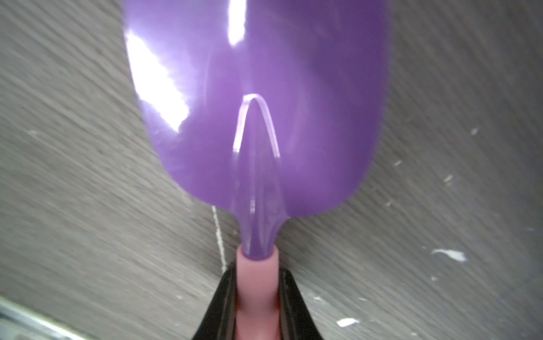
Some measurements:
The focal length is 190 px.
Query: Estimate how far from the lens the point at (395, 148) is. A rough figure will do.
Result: 3 in
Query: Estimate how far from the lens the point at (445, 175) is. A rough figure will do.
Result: 3 in
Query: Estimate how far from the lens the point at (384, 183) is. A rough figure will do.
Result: 3 in
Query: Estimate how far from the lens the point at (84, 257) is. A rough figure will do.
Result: 4 in
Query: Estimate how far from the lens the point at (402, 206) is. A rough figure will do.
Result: 3 in
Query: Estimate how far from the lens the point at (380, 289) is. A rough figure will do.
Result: 4 in
